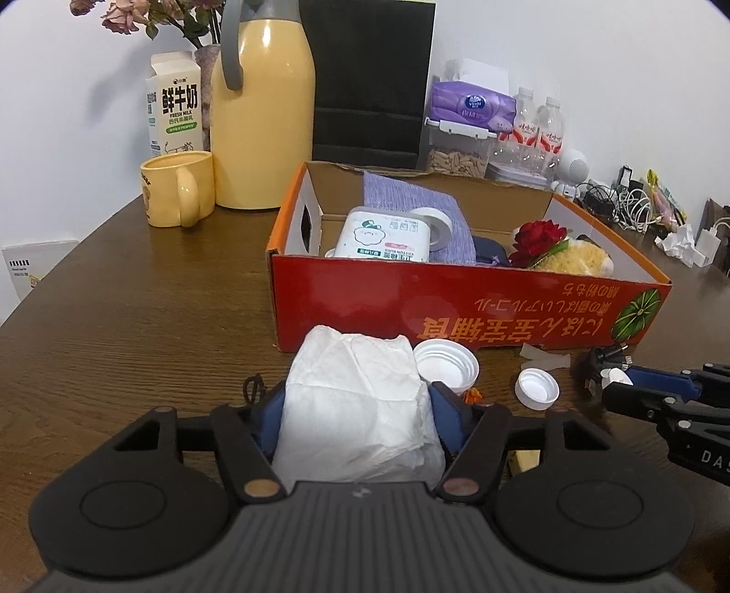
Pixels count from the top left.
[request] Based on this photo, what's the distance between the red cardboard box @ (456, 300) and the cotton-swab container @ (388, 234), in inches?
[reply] 2.7 inches.
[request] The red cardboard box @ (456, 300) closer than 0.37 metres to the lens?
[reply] Yep.
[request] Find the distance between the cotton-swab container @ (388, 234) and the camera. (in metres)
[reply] 0.229 metres.
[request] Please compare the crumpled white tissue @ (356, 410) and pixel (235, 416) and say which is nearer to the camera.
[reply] Pixel (235, 416).
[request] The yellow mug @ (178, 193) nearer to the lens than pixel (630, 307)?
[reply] Nope.
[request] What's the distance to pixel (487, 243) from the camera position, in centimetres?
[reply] 31.7 centimetres.
